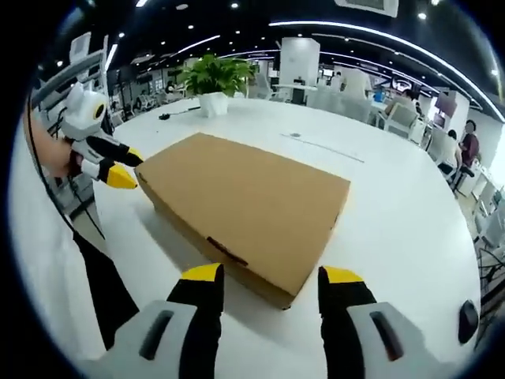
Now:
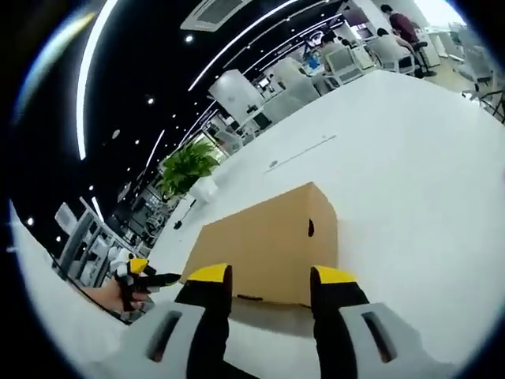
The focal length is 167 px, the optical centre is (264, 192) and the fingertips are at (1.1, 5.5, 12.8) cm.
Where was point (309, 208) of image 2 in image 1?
[342, 203]
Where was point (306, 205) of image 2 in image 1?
[341, 199]
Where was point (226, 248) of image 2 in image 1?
[217, 170]
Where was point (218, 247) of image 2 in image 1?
[206, 162]
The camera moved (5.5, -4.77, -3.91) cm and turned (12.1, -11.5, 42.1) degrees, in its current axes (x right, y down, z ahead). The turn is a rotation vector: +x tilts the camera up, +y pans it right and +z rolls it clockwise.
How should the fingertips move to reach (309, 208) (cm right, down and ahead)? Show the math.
In image 1: (342, 203)
Lens distortion: small
With the camera's turn undone = (342, 203) rotated by (-12.1, 11.5, -42.1) degrees = (383, 164)
Disparity in x = 383 − 309 = 74 px
Pixels from centre = 383 − 264 = 119 px
Depth = (focal length × move right − pixels from centre × move ahead) / disparity = (167 × 5.5 − 119 × (-3.91)) / 74 = (918.5 − (-465.29)) / 74 = 1383.79 / 74 = 18.7 cm
Right of the camera ≈ 5.2 cm
Down from the camera ≈ 1.7 cm
Offset = (right, down, depth) − fingertips = (5.2, 1.7, 18.7) − (1.1, 5.5, 12.8) = (4.1, -3.8, 5.9) cm
Would closing now pinch that exact spot? no
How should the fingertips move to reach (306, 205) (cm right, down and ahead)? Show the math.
In image 1: (341, 199)
Lens distortion: small
With the camera's turn undone = (341, 199) rotated by (-12.1, 11.5, -42.1) degrees = (378, 162)
Disparity in x = 378 − 306 = 72 px
Pixels from centre = 378 − 264 = 114 px
Depth = (focal length × move right − pixels from centre × move ahead) / disparity = (167 × 5.5 − 114 × (-3.91)) / 72 = (918.5 − (-445.74)) / 72 = 1364.24 / 72 = 18.9 cm
Right of the camera = (x − centre x) × depth / focal length = (306 − 264) × 18.9 / 167 = 4.8 cm
Down from the camera = (y − centre y) × depth / focal length = (205 − 192) × 18.9 / 167 = 1.5 cm
Offset = (right, down, depth) − fingertips = (4.8, 1.5, 18.9) − (1.1, 5.5, 12.8) = (3.7, -4.0, 6.1) cm
Would closing now pinch that exact spot? no
